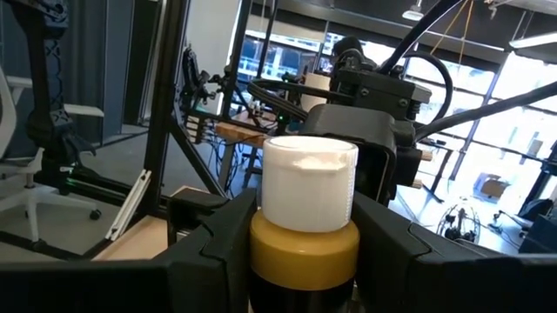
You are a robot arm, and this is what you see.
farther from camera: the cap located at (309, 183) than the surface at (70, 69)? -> no
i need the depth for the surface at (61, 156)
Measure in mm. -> 645mm
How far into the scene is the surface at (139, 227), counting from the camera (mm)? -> 590mm
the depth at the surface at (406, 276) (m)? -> 0.062m
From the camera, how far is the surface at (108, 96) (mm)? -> 3132mm
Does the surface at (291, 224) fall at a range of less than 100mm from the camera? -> yes
